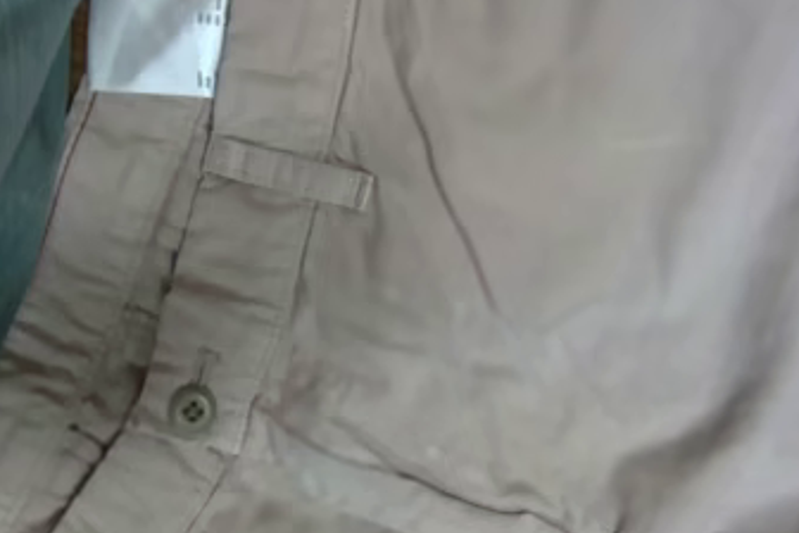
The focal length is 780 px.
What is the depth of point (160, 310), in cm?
27.0
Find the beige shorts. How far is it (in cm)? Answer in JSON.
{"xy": [574, 262], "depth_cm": 27.9}
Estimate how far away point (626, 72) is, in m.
0.266
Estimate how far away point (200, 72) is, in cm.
25.5
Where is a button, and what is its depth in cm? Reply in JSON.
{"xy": [193, 405], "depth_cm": 27.8}
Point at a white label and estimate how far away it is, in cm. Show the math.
Position in the image: (158, 15)
Edge pixels: (88, 32), (221, 39)
Size in the image = sqrt((221 - 88)^2 + (39 - 32)^2) = 133 px
Real size ≈ 4.3 cm
Distance from the camera = focal length * real size / size in the image = 780 * 4.3 / 133 = 25.2 cm
